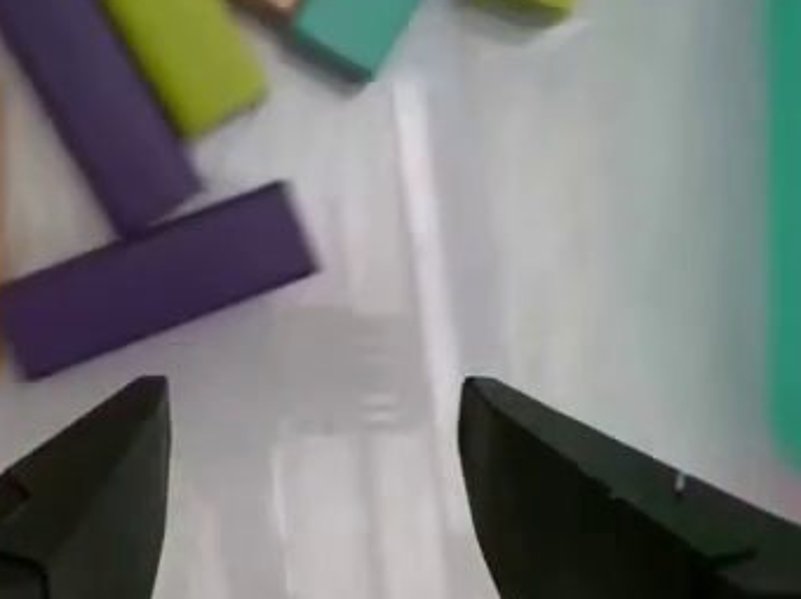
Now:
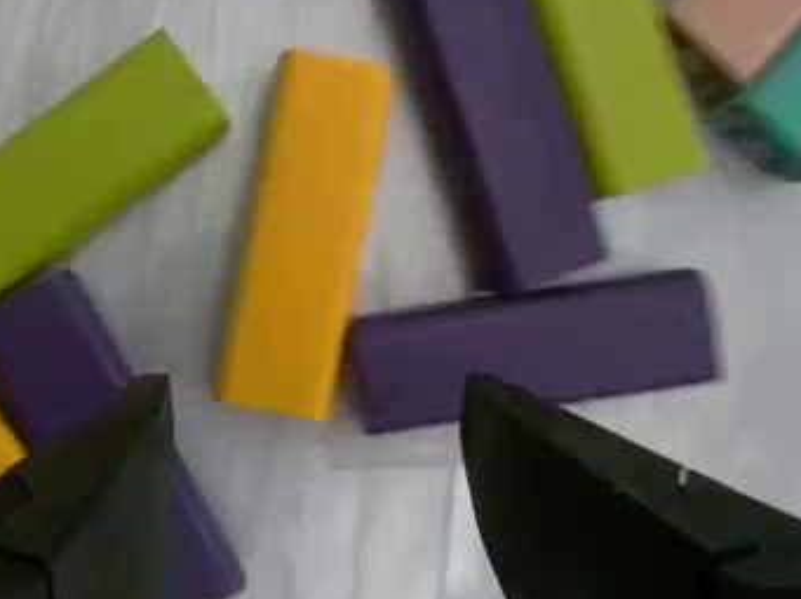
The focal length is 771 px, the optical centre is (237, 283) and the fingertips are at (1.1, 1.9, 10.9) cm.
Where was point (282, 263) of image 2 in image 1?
out of view
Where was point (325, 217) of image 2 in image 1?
out of view
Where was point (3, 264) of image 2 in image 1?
out of view
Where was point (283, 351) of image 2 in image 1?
out of view
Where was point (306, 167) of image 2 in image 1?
out of view
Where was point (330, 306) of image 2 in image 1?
out of view
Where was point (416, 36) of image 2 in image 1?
[6, 31]
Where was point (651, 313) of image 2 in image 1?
[249, 228]
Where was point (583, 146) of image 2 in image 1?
[160, 100]
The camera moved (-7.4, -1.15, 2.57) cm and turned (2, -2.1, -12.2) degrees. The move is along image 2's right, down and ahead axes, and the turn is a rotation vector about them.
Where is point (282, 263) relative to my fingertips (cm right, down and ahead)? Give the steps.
Same point in image 1: out of view, so can't triangulate
Estimated depth: about 15.5 cm
Right of the camera = (x - centre x) * depth / focal length = (282 - 237) * 15.5 / 771 = 0.9 cm
Down from the camera = (y - centre y) * depth / focal length = (263 - 283) * 15.5 / 771 = -0.4 cm
From the fingertips = (right, down, depth) - fingertips = (0.9, -0.4, 15.5) - (1.1, 1.9, 10.9) = (-0.2, -2.3, 4.6) cm
Would the fingertips close on that exact spot? no
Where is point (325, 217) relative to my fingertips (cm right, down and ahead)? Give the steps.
Same point in image 1: out of view, so can't triangulate
Estimated depth: about 15.5 cm
Right of the camera = (x - centre x) * depth / focal length = (325 - 237) * 15.5 / 771 = 1.8 cm
Down from the camera = (y - centre y) * depth / focal length = (217 - 283) * 15.5 / 771 = -1.3 cm
From the fingertips = (right, down, depth) - fingertips = (1.8, -1.3, 15.5) - (1.1, 1.9, 10.9) = (0.7, -3.2, 4.6) cm
Would the fingertips close on that exact spot? no
